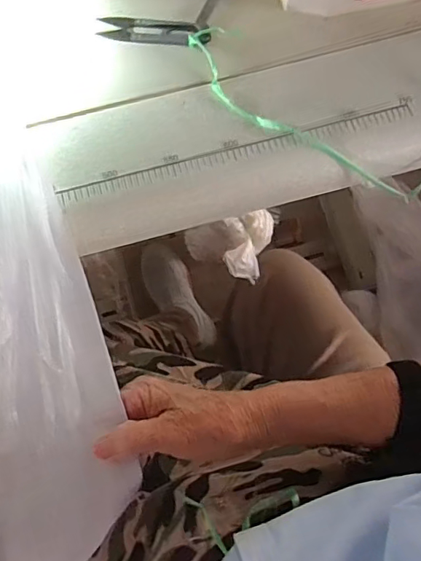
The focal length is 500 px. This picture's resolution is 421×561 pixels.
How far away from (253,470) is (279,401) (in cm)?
9.5

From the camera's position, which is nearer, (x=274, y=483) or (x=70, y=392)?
(x=70, y=392)

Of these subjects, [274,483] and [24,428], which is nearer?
[24,428]

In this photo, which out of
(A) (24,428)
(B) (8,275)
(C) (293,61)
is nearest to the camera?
(A) (24,428)

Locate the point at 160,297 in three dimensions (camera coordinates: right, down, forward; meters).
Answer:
(-0.095, 0.033, 0.939)

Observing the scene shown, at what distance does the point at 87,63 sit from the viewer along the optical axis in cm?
43.5

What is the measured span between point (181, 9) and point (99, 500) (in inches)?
15.79

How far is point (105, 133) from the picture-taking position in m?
0.408

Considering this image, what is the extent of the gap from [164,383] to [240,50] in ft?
0.946

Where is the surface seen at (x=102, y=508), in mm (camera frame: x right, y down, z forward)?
(-72, 151, 320)

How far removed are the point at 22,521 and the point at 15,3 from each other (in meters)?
0.426

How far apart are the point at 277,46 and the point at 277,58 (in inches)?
0.46

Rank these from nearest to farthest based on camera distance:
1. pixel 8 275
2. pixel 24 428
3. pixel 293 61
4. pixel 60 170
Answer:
pixel 24 428 < pixel 8 275 < pixel 60 170 < pixel 293 61

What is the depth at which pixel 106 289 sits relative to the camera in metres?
1.020

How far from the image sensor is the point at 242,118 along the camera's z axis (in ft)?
1.354

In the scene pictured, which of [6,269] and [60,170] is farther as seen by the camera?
[60,170]

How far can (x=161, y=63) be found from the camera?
431mm

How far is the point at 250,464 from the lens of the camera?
1.348ft

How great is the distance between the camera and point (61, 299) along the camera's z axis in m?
0.351

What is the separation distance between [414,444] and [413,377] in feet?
0.155

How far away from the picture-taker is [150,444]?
1.017ft

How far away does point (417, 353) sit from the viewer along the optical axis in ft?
3.035

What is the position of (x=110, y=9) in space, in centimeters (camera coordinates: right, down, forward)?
(-8.8, -23.7, 45.0)
